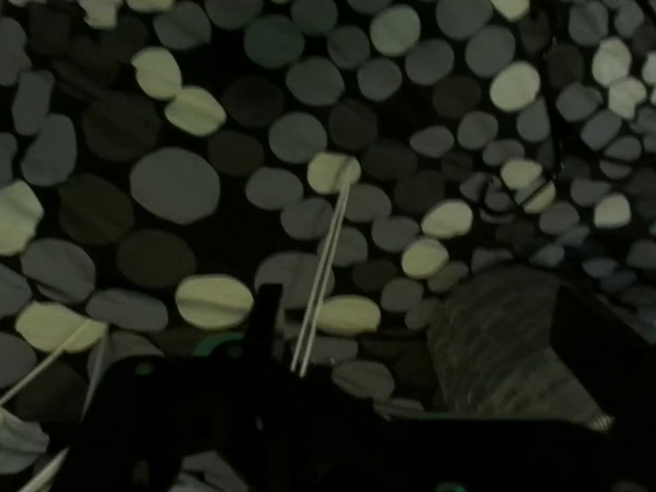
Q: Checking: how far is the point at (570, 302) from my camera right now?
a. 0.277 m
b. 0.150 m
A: b.
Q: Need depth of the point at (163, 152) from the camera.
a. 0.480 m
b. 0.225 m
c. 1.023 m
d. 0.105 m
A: a.
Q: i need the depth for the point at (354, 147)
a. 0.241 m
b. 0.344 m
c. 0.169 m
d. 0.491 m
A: d.
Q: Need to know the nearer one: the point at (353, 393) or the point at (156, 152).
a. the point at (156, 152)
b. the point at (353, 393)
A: a.
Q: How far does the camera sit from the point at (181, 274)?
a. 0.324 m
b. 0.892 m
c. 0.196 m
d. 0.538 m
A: d.
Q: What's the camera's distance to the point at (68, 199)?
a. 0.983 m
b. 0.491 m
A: b.
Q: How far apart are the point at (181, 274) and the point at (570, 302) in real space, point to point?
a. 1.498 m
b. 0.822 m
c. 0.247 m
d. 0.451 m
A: d.
